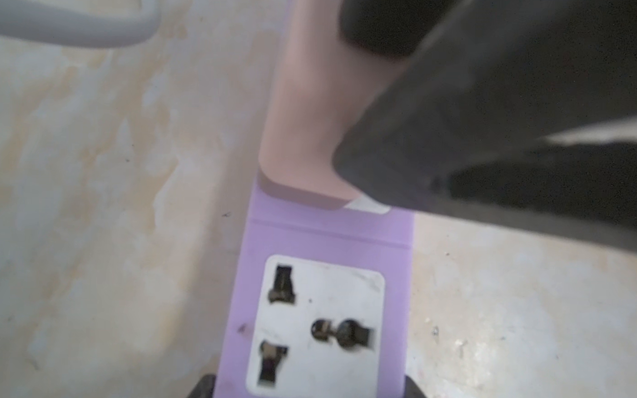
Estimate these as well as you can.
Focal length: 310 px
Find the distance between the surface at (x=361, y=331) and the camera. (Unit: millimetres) Roughly 74 millimetres from the viewpoint.
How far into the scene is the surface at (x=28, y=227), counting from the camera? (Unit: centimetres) It's about 9.5 centimetres away.
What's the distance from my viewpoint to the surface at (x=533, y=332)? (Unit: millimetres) Approximately 115 millimetres.
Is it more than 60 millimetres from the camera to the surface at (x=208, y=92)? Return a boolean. True
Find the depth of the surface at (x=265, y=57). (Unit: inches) It's 4.9 inches away.
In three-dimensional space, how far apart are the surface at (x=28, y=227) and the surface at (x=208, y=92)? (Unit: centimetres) Close to 7.7 centimetres.
